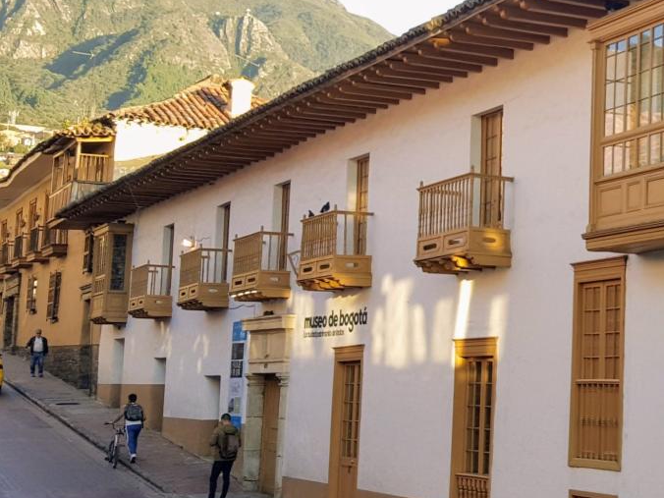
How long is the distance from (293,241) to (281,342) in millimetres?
1840

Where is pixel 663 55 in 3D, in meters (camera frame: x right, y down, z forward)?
(3.36, -1.96, 12.53)

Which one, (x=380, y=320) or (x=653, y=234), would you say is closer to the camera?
(x=653, y=234)

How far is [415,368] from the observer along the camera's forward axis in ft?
58.7

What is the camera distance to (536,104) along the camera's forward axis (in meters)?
15.5

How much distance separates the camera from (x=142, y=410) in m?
27.2

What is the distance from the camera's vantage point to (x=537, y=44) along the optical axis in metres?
15.5

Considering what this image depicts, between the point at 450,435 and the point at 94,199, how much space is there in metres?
16.7

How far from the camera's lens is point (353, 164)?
20560 mm

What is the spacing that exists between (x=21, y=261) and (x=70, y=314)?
23.0 feet

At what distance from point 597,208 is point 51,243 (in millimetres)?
28991

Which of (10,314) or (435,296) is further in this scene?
(10,314)

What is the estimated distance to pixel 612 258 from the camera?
13791 mm

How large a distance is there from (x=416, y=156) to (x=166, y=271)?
12.3 m

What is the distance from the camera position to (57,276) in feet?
132

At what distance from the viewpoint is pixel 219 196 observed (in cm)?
2651

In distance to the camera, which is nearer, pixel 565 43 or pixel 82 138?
pixel 565 43

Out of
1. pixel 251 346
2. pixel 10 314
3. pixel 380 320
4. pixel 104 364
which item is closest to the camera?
pixel 380 320

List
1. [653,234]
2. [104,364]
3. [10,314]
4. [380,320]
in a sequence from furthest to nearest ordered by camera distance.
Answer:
1. [10,314]
2. [104,364]
3. [380,320]
4. [653,234]

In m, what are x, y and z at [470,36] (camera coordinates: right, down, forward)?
(1.72, -2.64, 15.38)

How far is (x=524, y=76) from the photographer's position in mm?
15790

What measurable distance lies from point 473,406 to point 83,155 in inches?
876

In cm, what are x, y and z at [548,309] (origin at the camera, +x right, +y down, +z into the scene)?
(261, 73, 1493)
